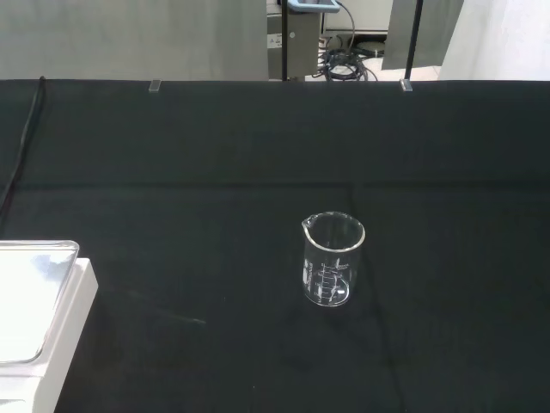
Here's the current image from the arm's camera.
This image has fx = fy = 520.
Input: Where in the image do you see the scale, and how far from the camera (in cm)? Don't guess: give 'null' if it isn't shown.
Output: [39, 330], 53.4cm
